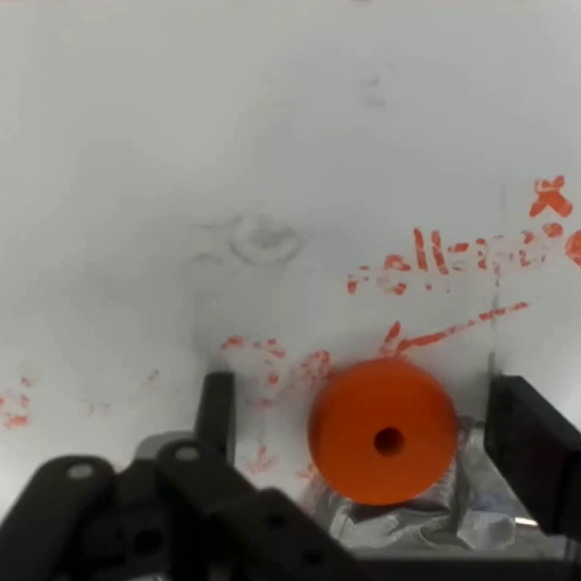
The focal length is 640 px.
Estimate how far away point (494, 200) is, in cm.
15.2
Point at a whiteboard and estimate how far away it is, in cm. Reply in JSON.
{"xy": [74, 203], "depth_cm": 14.9}
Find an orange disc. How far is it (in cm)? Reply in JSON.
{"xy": [382, 433], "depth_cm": 16.3}
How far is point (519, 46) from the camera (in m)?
0.140
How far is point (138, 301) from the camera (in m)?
0.158
